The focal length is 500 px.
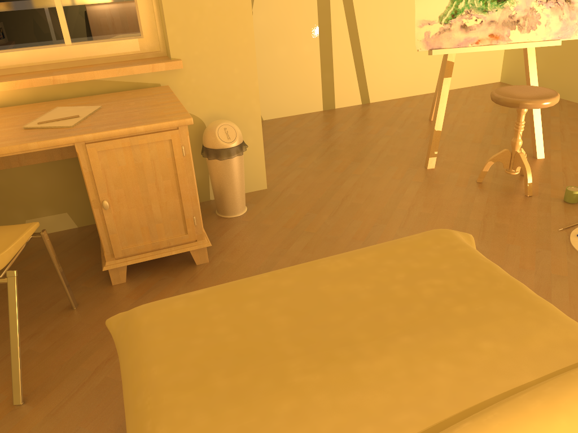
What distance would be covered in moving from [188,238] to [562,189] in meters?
2.14

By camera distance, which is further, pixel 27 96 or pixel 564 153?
pixel 564 153

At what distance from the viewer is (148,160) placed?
210 cm

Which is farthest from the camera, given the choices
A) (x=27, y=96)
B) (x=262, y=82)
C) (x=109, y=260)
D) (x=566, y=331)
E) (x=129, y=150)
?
(x=262, y=82)

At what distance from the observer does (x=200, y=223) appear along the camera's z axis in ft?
7.58

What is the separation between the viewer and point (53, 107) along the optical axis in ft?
7.71

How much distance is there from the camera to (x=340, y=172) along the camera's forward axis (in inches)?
130

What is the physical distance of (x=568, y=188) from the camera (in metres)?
2.75

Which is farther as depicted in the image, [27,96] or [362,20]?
[362,20]

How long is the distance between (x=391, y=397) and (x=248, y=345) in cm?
38

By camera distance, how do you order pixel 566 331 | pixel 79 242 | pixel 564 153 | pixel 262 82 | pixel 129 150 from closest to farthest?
pixel 566 331 → pixel 129 150 → pixel 79 242 → pixel 564 153 → pixel 262 82

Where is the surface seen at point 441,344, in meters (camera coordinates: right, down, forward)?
(0.38, 0.32, 1.23)

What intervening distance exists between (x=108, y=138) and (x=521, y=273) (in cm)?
184

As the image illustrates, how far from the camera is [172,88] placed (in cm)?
268

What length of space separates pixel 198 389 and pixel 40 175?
1.94m

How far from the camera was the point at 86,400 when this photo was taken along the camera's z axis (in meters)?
1.69

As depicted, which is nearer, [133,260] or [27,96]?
[133,260]

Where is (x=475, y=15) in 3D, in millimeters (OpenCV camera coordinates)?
(1104, -1191, 2963)

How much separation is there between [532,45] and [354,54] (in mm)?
1750

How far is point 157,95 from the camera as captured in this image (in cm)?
244

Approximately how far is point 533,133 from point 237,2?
207 cm

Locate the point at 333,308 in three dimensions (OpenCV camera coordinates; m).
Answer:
(0.12, 0.25, 1.38)

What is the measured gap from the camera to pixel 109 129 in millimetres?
1981
